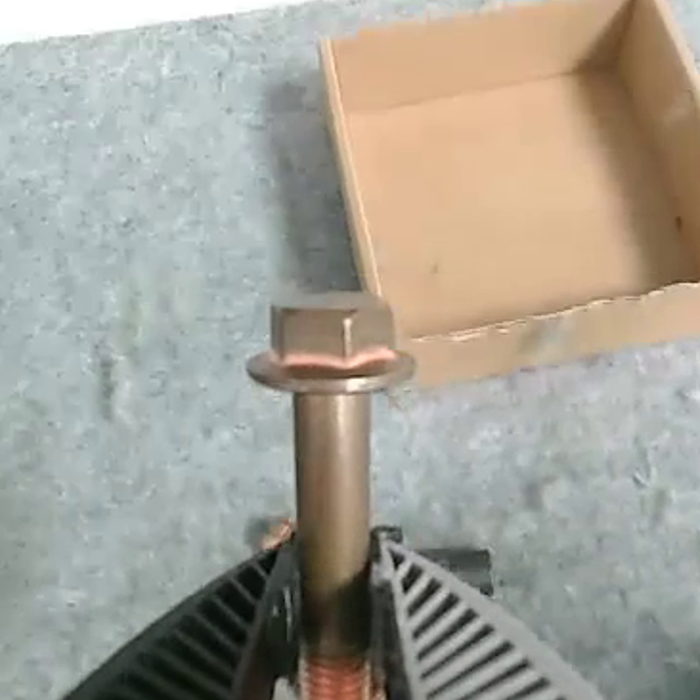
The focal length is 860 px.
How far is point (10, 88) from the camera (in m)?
0.444
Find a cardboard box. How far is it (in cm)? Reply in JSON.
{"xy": [551, 207], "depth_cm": 39.4}
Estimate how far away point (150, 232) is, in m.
0.406
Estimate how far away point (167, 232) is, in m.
0.406
